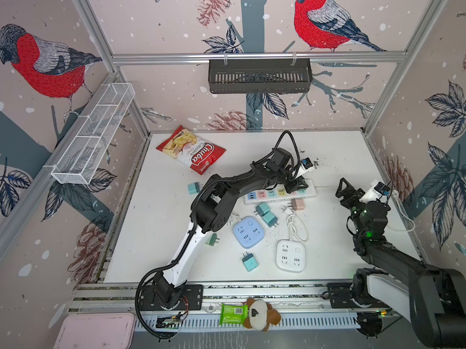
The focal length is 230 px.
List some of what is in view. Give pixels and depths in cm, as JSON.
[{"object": "blue square socket cube", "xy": [249, 233], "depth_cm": 85.6}, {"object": "white wire mesh shelf", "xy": [74, 167], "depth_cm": 70.4}, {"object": "red Chuba chips bag", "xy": [200, 154], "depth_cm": 108.4}, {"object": "pink tray", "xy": [79, 330], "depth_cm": 67.2}, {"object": "green wet wipes pack", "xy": [231, 314], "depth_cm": 70.9}, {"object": "teal plug adapter front", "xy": [250, 262], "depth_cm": 80.1}]
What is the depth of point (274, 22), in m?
0.882
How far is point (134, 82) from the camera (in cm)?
105.5
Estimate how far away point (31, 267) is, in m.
0.613
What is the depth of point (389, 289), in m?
0.559
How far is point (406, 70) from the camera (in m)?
0.969
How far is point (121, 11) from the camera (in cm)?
82.4
